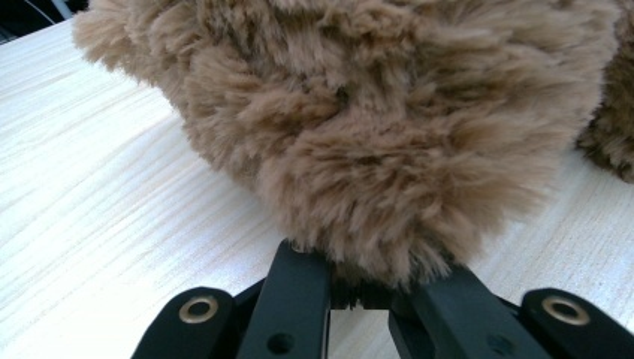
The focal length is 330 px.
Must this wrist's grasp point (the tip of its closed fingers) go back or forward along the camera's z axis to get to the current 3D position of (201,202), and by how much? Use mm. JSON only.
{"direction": "forward", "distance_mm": 39}

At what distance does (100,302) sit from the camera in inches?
4.99

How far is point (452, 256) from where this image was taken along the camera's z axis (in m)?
0.065

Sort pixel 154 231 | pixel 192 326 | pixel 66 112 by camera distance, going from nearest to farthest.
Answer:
pixel 192 326 → pixel 154 231 → pixel 66 112

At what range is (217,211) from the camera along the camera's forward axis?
14.8 cm

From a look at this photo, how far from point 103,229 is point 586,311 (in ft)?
0.564

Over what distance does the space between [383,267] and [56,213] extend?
0.556 feet

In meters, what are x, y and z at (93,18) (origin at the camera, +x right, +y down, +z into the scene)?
(-0.063, -0.045, 0.090)

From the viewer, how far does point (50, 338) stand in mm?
120

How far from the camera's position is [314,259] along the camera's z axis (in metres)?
0.072

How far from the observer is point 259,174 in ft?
0.213

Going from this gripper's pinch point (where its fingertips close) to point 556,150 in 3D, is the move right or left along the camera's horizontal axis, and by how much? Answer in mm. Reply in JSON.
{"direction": "right", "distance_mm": 34}

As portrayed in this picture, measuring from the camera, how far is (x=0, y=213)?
162 mm

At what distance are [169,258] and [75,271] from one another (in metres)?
0.041

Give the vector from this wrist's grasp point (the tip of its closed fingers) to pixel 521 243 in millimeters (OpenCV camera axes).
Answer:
(68, 17, 10)

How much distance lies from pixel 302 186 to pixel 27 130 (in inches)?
9.15

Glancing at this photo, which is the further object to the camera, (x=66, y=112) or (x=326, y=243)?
(x=66, y=112)

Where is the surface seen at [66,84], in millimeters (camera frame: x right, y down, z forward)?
(-183, -70, 235)

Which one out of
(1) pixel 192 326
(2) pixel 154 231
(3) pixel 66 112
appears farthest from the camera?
(3) pixel 66 112

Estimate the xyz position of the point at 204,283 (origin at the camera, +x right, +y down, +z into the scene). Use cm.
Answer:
(-4.4, 4.1, 12.7)

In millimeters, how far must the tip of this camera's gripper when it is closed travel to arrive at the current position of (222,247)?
58

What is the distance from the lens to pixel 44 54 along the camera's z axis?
0.270 metres

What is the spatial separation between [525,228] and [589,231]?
23 mm

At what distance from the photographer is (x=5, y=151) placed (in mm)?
193

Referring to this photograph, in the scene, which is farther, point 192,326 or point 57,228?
point 57,228

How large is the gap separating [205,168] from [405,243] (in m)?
0.128
